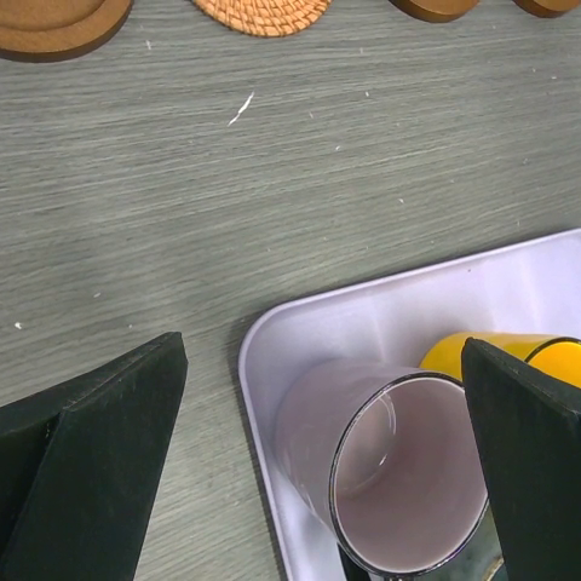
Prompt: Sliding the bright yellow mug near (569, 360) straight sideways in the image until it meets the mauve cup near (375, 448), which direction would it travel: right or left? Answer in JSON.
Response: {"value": "left"}

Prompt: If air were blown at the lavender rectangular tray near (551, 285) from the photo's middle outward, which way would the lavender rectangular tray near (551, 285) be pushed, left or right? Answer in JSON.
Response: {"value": "right"}

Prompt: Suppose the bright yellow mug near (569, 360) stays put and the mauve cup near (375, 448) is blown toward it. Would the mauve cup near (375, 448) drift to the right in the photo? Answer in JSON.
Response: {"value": "yes"}

